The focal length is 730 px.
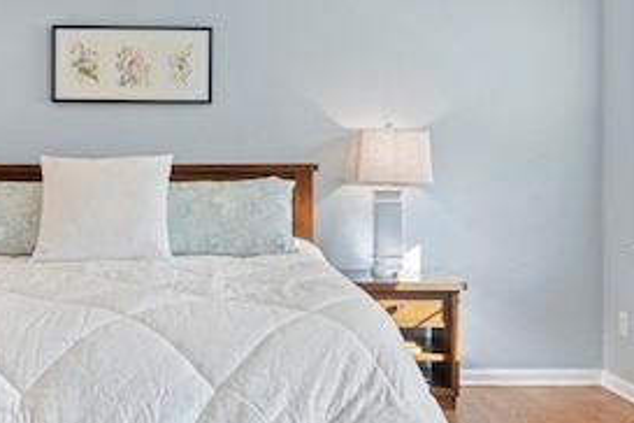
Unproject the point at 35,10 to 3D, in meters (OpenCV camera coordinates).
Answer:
(-1.47, -1.05, 3.64)

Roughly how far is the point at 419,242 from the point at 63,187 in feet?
6.15

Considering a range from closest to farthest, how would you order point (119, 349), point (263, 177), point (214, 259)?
point (119, 349), point (214, 259), point (263, 177)

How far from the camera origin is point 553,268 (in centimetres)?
406

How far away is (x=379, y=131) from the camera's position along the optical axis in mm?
3681

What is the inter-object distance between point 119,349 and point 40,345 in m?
0.19

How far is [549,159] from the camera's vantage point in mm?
4020

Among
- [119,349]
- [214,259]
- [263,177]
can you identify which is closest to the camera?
[119,349]

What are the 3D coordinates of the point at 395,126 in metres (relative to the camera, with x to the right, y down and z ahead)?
(0.40, -0.45, 3.93)

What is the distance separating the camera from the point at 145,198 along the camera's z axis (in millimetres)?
3076

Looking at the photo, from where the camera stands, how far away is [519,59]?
397cm

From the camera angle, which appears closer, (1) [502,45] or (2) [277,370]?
(2) [277,370]

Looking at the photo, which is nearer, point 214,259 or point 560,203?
point 214,259

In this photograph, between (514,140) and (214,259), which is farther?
(514,140)

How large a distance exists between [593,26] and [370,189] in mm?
1448

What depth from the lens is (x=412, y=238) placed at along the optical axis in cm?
396

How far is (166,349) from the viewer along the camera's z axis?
175 cm

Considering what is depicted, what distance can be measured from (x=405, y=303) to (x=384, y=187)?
614 millimetres

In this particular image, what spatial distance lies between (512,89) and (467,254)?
898 millimetres

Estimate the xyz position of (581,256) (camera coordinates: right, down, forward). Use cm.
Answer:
(137, 23, 407)

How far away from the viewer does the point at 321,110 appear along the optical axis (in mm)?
3866

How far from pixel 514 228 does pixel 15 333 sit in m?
2.89

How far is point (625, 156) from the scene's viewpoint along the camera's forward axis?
3.84m
